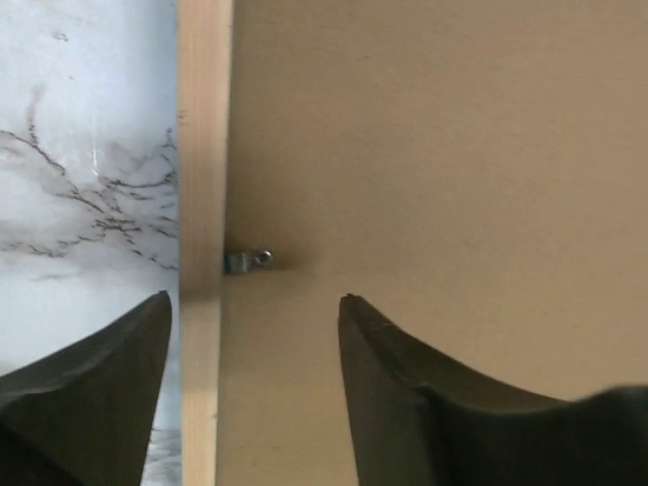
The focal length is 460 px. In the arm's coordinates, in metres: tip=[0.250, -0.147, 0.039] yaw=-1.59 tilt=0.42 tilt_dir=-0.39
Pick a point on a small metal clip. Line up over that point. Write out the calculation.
Small metal clip: at (236, 264)
Spot straight below the gripper: (249, 270)
Gap right in the image ≈ -0.005 m
Gap up in the image ≈ 0.004 m
Image right, in the arm's axes = (cos(yaw), sin(yaw)) = (cos(-1.59), sin(-1.59)) = (-0.019, -1.000)
Image up, in the arm's axes = (-sin(yaw), cos(yaw)) = (1.000, -0.019)
Move = gap right * image right + gap up * image up = -0.005 * (-0.019, -1.000) + 0.004 * (1.000, -0.019) = (0.004, 0.005) m
Target = tip + move = (0.250, -0.147) + (0.004, 0.005) = (0.254, -0.142) m
Length of the move = sqrt(0.004^2 + 0.005^2) = 0.006 m
Lined up before the move (within 0.02 m)? 0.006 < 0.02, so yes
